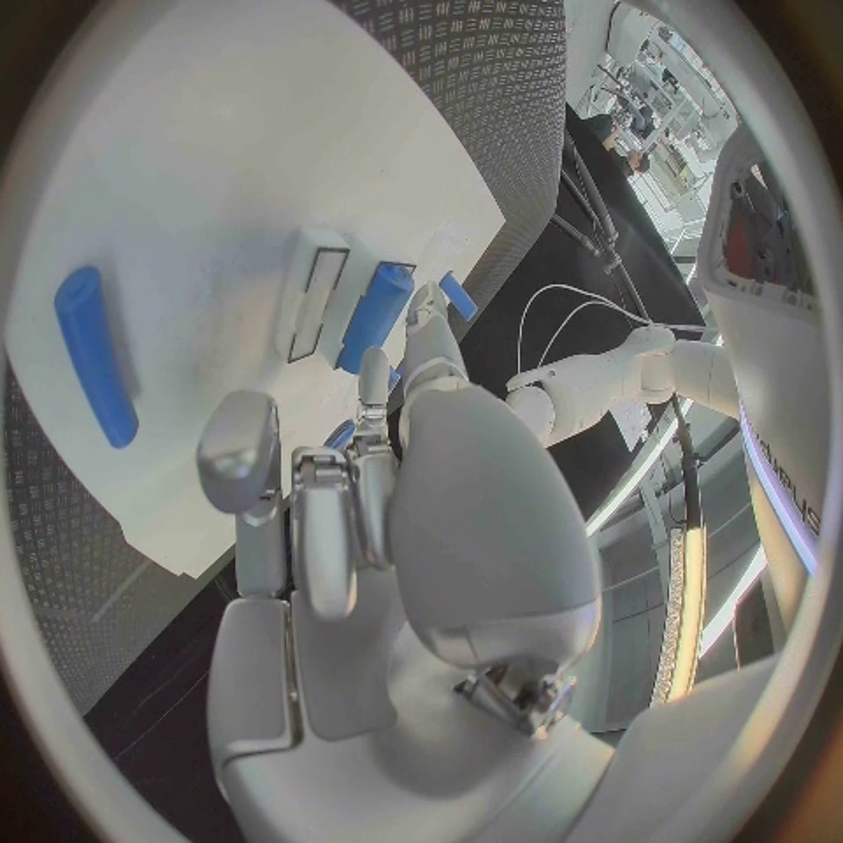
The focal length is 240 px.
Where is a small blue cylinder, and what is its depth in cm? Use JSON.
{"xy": [390, 288], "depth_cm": 11.1}
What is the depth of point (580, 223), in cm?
49.4
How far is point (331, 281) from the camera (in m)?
0.097
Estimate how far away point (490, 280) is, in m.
0.440
